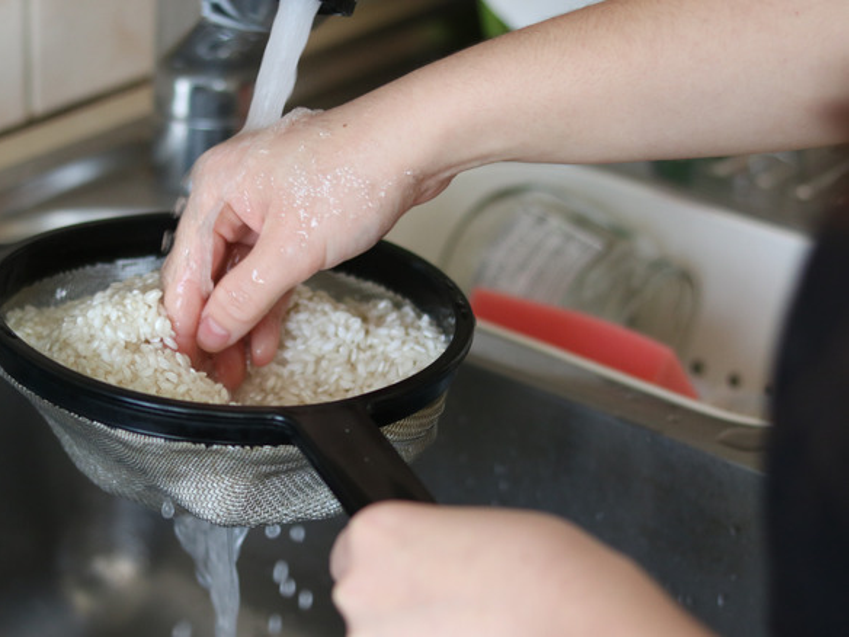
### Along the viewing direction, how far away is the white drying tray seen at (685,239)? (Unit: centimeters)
105.3

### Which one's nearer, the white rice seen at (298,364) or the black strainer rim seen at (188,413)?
black strainer rim

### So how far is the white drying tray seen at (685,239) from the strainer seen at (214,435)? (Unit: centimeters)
47.5

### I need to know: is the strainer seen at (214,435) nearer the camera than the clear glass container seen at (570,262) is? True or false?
True.

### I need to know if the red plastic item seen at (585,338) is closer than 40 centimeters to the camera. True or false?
False.

